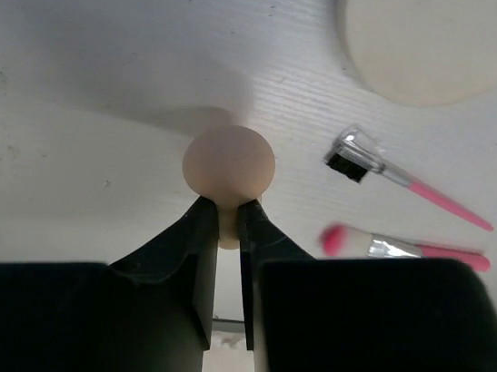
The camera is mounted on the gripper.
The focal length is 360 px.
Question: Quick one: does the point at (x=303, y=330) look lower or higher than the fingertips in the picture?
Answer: The point at (x=303, y=330) is lower in the picture.

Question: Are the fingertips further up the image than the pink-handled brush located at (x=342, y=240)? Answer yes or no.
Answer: Yes.

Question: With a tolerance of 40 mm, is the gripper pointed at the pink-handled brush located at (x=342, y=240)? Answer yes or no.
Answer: No

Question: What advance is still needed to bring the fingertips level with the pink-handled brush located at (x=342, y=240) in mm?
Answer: 16 mm along the approach axis.

